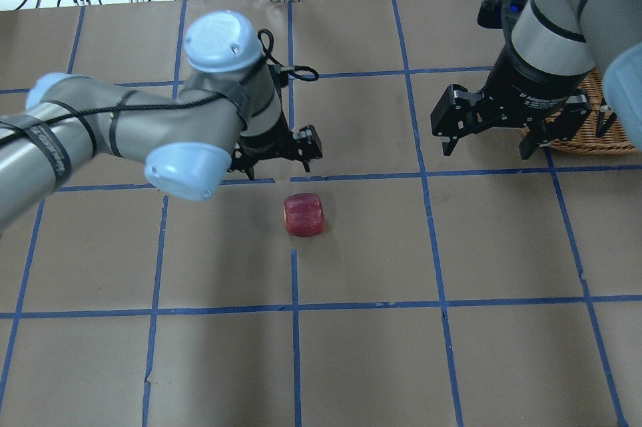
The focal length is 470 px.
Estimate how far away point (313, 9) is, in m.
1.05
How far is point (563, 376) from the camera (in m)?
0.72
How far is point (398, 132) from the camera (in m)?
0.91
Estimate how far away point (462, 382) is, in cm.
72.3
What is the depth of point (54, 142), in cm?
41.7
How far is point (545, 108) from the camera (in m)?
0.43
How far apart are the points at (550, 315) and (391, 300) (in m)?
0.26
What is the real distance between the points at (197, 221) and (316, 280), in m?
0.24
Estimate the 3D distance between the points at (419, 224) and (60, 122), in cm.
61.7
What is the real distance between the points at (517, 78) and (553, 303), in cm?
51.1
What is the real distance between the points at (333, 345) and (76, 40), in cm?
86.2
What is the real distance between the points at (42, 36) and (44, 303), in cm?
62.6
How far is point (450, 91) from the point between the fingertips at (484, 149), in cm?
11.8
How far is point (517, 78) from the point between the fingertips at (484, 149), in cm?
15.9
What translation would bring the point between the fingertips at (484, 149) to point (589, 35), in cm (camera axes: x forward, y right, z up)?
-25.6, -4.2, 5.4
